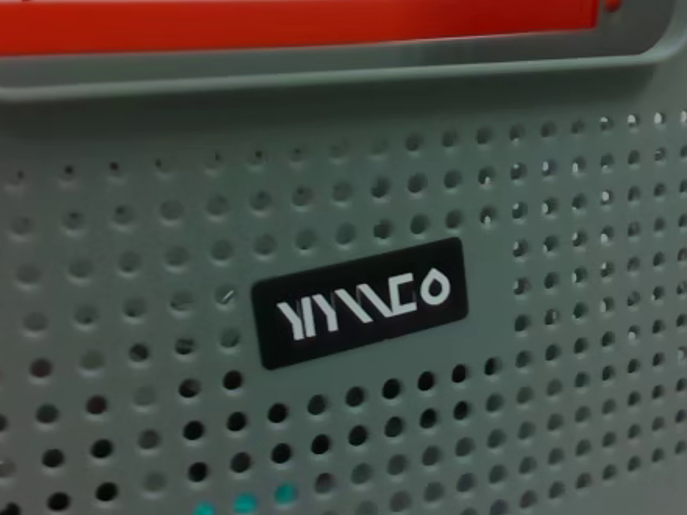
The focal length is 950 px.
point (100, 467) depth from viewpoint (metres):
0.215
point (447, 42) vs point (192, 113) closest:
point (192, 113)
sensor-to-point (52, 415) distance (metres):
0.209
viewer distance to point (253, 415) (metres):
0.227
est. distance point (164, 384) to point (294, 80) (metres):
0.075
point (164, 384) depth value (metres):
0.217
